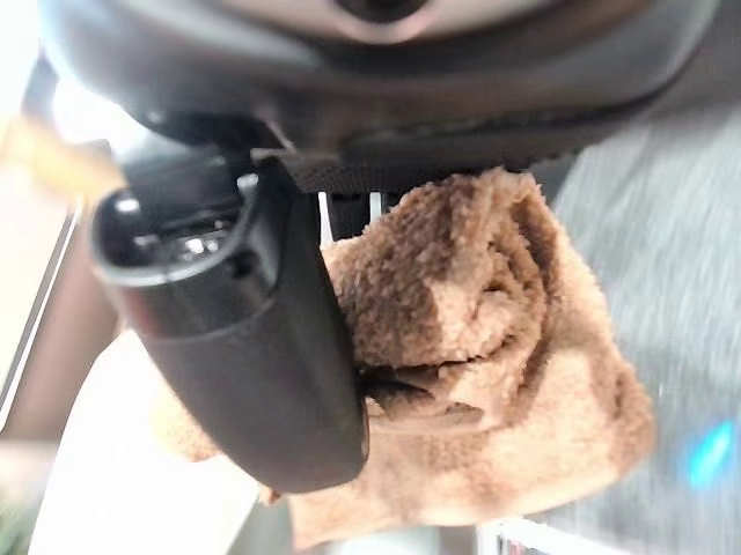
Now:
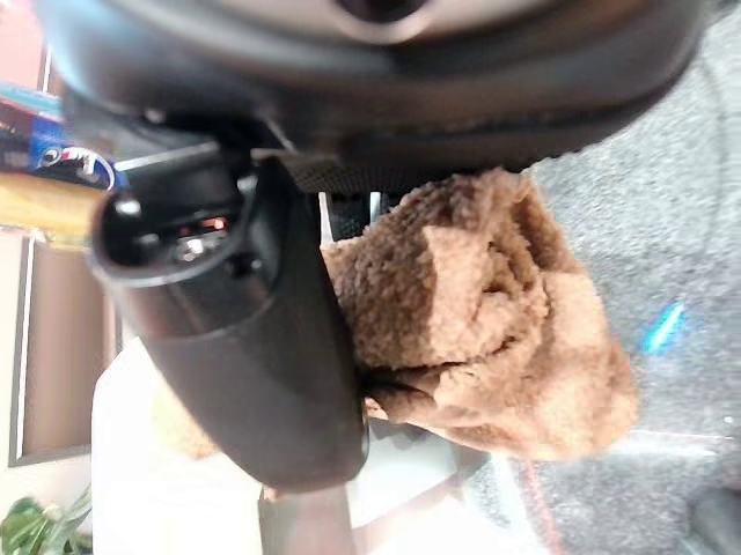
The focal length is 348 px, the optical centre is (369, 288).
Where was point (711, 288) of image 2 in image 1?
out of view
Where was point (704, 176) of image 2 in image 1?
out of view
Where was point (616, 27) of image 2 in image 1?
on the gripper
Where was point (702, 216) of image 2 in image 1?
out of view
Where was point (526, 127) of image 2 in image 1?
on the gripper
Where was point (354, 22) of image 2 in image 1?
on the gripper
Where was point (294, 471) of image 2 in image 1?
on the gripper
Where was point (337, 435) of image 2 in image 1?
on the gripper
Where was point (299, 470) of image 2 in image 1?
on the gripper
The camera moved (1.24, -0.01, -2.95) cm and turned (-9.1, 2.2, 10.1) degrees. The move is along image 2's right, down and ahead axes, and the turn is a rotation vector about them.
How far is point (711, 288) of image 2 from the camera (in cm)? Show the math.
Same point in image 1: out of view, so can't triangulate
Depth ≈ 34.2 cm
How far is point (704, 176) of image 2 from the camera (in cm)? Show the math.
Same point in image 1: out of view, so can't triangulate
Depth ≈ 35.1 cm
